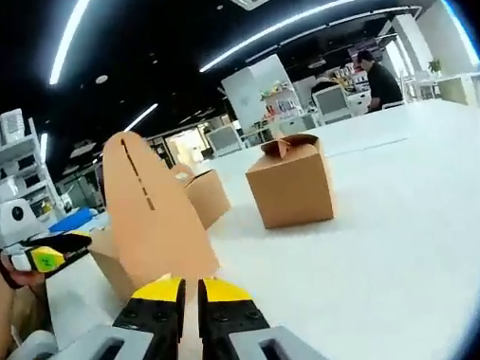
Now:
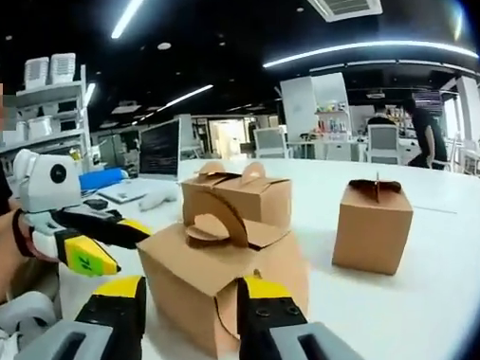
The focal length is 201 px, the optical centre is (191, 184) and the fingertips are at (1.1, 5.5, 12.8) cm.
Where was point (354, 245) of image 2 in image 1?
[277, 205]
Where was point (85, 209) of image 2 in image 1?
[45, 234]
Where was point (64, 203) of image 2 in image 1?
[27, 234]
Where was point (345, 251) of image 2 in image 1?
[271, 213]
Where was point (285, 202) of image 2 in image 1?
[215, 189]
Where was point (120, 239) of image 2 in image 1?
[74, 247]
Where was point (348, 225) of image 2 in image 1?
[261, 189]
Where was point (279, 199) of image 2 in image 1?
[207, 188]
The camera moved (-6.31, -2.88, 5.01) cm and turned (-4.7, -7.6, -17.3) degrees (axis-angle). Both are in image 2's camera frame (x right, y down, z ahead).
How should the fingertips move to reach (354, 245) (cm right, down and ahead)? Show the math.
In image 1: (277, 205)
Lens distortion: too large to triangulate
Estimated depth ≈ 16.4 cm
Right of the camera ≈ 18.6 cm
Down from the camera ≈ 7.0 cm
From the fingertips = (right, down, depth) - fingertips = (18.6, 7.0, 16.4) - (1.1, 5.5, 12.8) = (17.5, 1.5, 3.6) cm
If I closed now, would that point be between the fingertips? no
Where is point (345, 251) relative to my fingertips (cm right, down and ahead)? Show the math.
In image 1: (271, 213)
Lens distortion: too large to triangulate
Estimated depth ≈ 17.3 cm
Right of the camera ≈ 18.1 cm
Down from the camera ≈ 7.8 cm
From the fingertips = (right, down, depth) - fingertips = (18.1, 7.8, 17.3) - (1.1, 5.5, 12.8) = (17.0, 2.3, 4.5) cm
If I closed now, would that point be between the fingertips? no
